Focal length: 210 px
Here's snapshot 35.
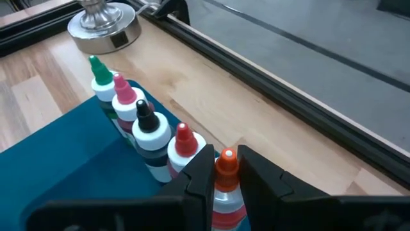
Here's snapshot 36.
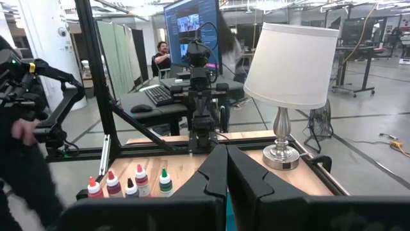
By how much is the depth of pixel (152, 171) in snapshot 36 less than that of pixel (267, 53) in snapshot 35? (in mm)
959
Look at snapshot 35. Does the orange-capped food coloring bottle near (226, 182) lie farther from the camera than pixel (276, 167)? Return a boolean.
True
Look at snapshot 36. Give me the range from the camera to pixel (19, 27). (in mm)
3553
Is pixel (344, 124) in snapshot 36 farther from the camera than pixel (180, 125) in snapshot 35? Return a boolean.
True
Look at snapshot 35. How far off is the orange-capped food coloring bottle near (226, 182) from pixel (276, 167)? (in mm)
29
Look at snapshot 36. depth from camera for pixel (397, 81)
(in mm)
4842
